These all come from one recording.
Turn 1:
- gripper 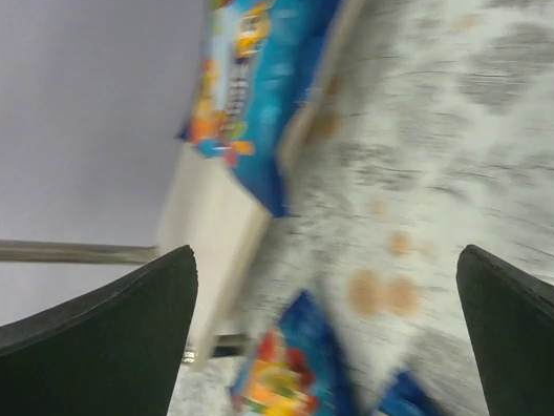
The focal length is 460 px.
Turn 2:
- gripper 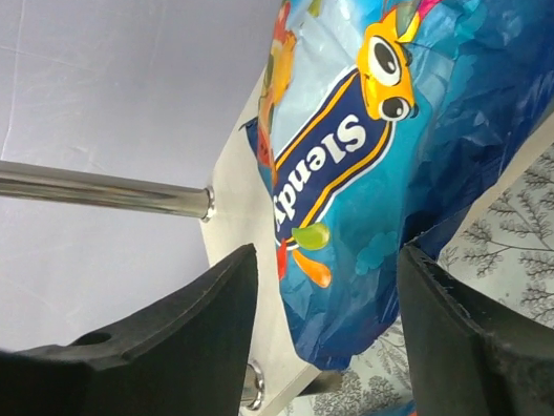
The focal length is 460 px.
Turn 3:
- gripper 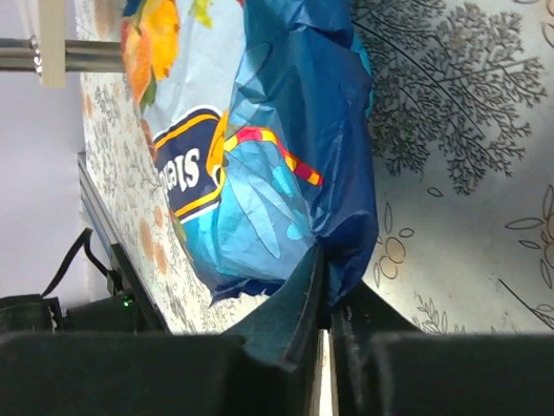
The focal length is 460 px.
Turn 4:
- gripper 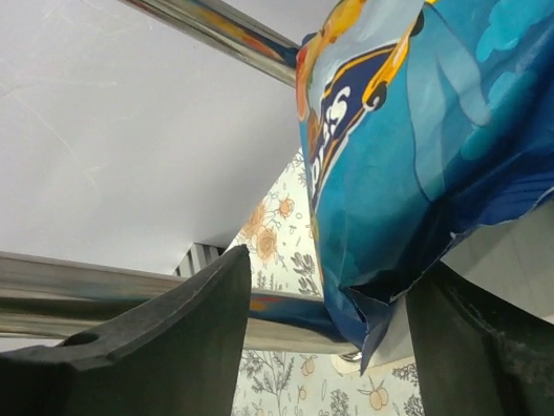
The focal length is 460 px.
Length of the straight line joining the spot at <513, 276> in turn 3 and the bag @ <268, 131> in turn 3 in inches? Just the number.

3.1

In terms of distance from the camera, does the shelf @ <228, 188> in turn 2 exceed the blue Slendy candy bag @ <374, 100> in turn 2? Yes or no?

yes

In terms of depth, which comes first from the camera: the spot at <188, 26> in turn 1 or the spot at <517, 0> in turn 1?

spot at <517, 0> in turn 1

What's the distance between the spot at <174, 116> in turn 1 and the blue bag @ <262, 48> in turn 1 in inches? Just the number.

14.9

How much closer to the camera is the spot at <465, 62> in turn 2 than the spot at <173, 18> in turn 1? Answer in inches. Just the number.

20.7

